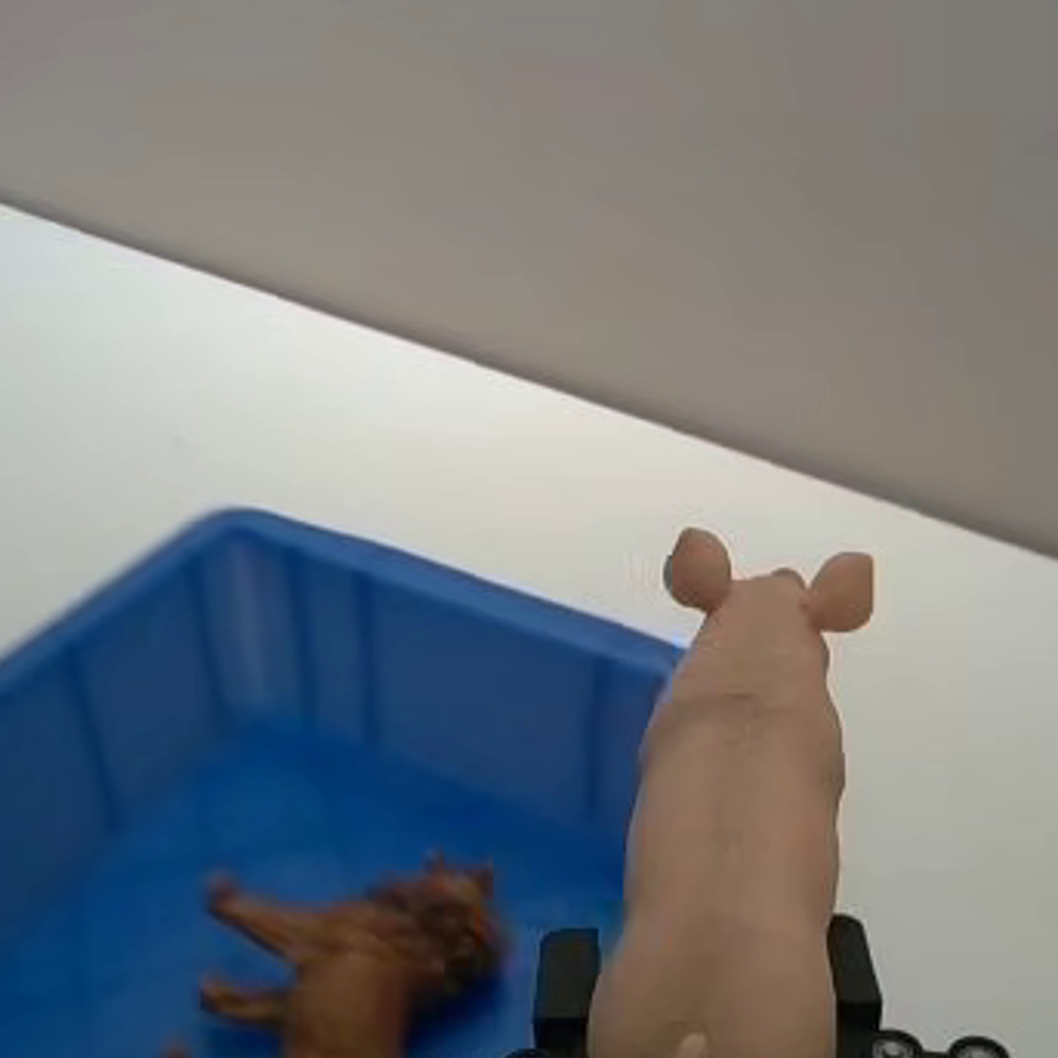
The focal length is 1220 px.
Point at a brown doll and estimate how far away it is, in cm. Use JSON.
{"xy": [717, 1007], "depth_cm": 14.6}
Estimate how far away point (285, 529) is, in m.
0.348
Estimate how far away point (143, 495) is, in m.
0.487
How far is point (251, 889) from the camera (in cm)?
33.0
